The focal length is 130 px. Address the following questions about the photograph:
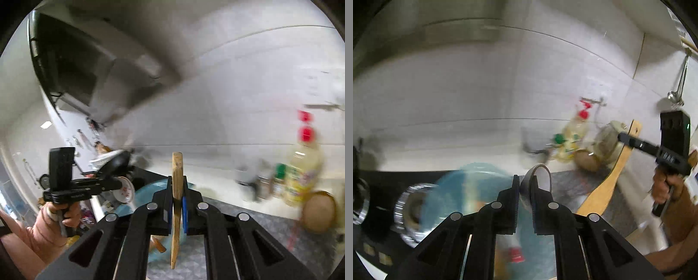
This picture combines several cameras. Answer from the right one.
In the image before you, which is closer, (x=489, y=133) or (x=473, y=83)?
(x=473, y=83)

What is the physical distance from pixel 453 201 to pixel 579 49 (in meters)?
0.64

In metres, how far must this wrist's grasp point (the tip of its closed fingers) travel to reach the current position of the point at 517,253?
0.28

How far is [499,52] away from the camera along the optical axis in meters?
0.30

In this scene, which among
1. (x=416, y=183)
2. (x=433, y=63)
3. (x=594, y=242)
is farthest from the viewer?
(x=416, y=183)

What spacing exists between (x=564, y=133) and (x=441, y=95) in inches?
18.46

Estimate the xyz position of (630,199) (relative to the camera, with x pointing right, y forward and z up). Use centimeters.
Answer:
(50.4, 45.1, -25.8)

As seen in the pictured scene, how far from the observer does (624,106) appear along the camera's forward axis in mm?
555

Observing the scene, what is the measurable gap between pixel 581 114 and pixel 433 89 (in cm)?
50.9

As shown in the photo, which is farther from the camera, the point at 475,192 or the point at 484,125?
the point at 484,125

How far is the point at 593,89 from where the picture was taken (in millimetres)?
453

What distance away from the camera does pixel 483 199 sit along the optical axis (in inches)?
14.67

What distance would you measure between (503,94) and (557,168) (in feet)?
1.16

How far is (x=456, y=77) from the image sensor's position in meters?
0.31

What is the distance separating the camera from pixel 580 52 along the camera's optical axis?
1.117ft

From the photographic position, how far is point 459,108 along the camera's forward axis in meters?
0.38

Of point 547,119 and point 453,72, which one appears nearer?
point 453,72

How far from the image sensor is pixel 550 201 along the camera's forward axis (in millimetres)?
88

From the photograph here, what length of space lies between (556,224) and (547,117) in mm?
464

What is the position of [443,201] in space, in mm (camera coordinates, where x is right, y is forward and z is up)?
(-246, 322, -168)

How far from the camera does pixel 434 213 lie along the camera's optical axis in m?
0.28

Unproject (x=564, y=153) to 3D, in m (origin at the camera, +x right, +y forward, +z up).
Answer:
(0.161, 0.538, -0.031)

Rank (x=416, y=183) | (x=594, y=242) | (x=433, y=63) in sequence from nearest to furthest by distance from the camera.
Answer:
(x=594, y=242) < (x=433, y=63) < (x=416, y=183)

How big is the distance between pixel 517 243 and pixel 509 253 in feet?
0.13

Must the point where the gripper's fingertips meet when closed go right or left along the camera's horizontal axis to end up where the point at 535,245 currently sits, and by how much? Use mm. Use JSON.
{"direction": "right", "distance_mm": 29}

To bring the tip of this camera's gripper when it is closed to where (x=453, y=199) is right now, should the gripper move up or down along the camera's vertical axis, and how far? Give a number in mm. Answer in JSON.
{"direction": "down", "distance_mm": 131}

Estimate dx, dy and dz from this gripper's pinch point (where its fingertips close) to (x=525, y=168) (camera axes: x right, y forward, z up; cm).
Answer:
(0.0, 37.8, -5.1)
